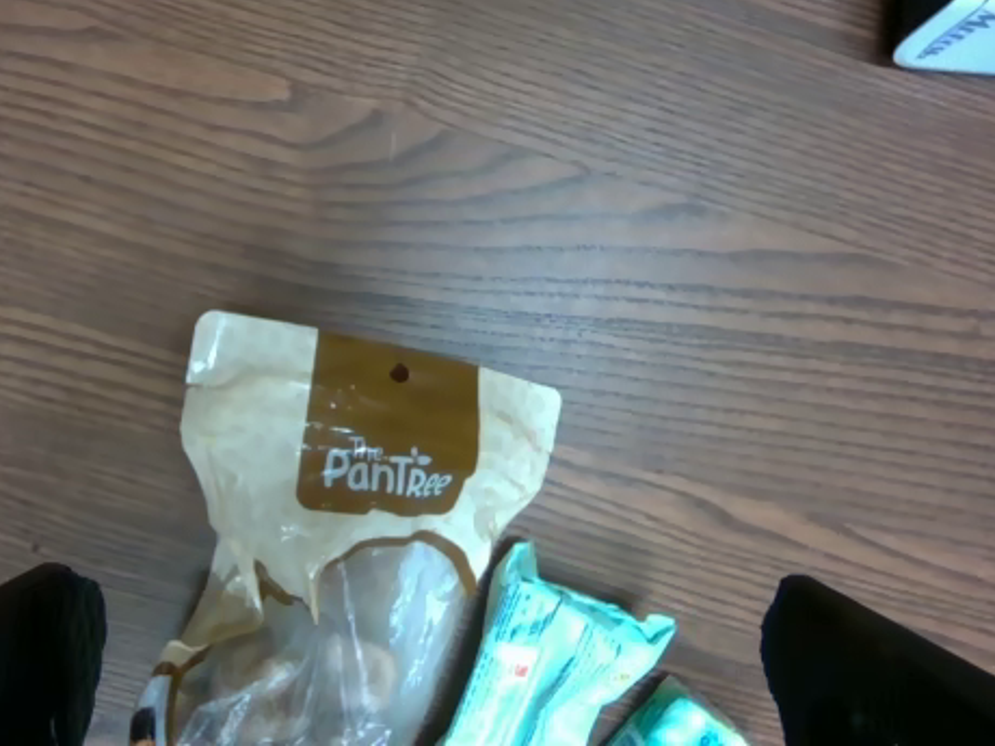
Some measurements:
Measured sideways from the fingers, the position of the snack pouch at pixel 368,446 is 2.0 centimeters left.
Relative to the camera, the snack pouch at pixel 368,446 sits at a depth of 25.2 centimeters.
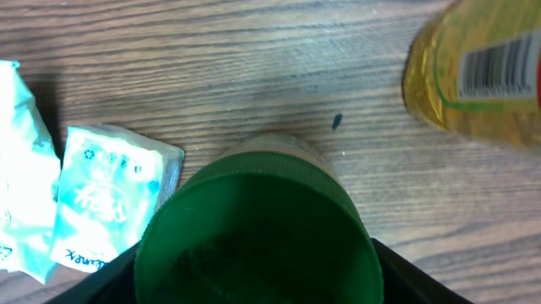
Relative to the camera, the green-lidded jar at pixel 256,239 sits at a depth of 6.7 centimeters.
